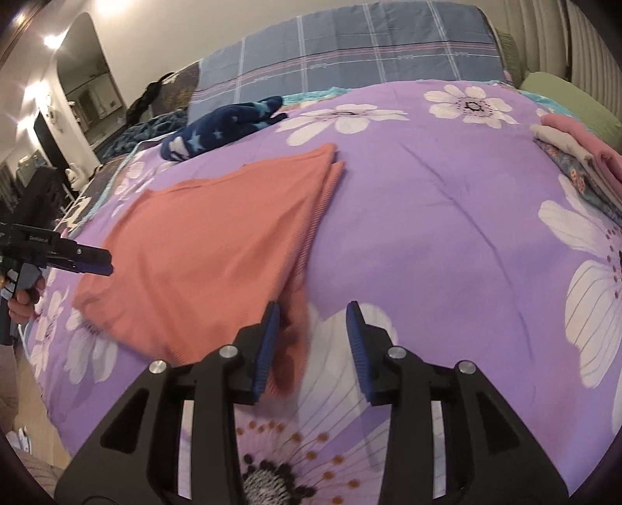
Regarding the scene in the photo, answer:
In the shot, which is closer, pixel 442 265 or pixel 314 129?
pixel 442 265

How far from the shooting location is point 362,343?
0.087 meters

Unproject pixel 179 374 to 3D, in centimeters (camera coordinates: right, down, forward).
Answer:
(-4.7, 4.6, 6.7)

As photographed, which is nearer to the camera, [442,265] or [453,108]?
[442,265]

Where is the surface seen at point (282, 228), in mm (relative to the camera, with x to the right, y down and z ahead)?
(-25, -16, 207)

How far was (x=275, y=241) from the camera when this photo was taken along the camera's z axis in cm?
20.0

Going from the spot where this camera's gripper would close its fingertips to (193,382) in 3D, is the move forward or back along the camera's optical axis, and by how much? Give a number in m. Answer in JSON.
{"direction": "back", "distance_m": 0.066}

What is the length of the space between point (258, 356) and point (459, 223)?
156mm

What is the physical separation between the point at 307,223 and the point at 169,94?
4.882 ft

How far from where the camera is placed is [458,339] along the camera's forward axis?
0.354 feet

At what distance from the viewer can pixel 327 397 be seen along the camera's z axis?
115 millimetres

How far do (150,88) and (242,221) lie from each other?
153.4cm

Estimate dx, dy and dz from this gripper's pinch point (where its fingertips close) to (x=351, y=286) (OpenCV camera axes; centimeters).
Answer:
(2.5, -1.0, 2.5)

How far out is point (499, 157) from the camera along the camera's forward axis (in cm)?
19.0

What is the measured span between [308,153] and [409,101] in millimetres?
368

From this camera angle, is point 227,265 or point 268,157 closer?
point 227,265

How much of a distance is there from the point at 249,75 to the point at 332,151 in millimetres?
928

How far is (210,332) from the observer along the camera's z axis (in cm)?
16.2

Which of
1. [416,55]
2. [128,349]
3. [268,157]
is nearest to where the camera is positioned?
[128,349]

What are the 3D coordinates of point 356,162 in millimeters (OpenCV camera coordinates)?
(49, -91, 246)

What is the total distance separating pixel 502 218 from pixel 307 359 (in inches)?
6.70

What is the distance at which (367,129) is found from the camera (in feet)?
0.972

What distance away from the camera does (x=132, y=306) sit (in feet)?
0.675

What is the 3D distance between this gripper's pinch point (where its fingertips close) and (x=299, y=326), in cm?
2.4

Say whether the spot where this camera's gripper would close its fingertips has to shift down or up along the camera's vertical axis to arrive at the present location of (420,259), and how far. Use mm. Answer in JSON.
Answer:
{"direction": "up", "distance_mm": 28}

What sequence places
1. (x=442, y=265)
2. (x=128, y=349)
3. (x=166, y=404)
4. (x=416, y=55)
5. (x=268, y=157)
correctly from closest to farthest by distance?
(x=166, y=404) < (x=442, y=265) < (x=128, y=349) < (x=268, y=157) < (x=416, y=55)

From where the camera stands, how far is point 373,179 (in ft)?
0.709
